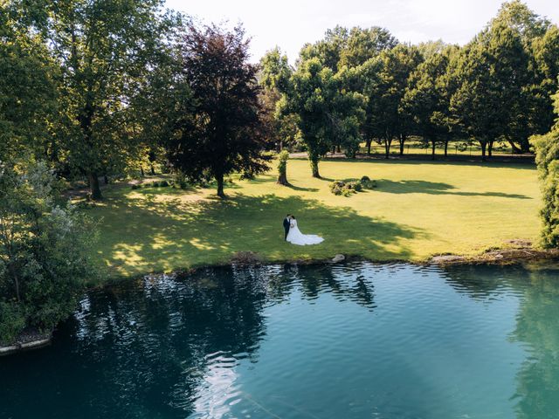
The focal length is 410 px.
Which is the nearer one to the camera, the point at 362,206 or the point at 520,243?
the point at 520,243

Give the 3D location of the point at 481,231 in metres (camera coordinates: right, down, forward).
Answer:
(16.63, 1.83, 33.53)

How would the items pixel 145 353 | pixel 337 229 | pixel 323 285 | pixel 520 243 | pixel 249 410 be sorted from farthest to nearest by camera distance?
1. pixel 337 229
2. pixel 520 243
3. pixel 323 285
4. pixel 145 353
5. pixel 249 410

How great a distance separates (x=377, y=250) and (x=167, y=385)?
19.3 m

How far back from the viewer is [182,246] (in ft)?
107

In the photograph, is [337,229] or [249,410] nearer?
[249,410]

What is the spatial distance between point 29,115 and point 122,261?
1427 cm

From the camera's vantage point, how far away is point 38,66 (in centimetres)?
3109

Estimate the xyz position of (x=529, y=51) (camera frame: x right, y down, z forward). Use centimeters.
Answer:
(4683, -2967, 7631)

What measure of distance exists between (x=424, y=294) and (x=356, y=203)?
22.3 meters

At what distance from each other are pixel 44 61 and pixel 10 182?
18.9 meters

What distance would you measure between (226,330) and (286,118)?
164ft

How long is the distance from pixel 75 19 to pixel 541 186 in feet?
137

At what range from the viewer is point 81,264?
68.2ft

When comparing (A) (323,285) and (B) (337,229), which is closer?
(A) (323,285)

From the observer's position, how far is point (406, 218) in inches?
1516

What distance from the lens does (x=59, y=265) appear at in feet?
65.6

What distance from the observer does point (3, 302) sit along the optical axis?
18.9 meters

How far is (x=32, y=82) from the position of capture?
31078 millimetres

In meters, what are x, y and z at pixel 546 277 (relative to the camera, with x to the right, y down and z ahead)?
(16.82, 4.27, 25.70)

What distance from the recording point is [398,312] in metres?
21.4

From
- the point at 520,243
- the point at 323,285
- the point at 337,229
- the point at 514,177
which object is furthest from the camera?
the point at 514,177

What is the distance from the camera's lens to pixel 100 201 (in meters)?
45.3
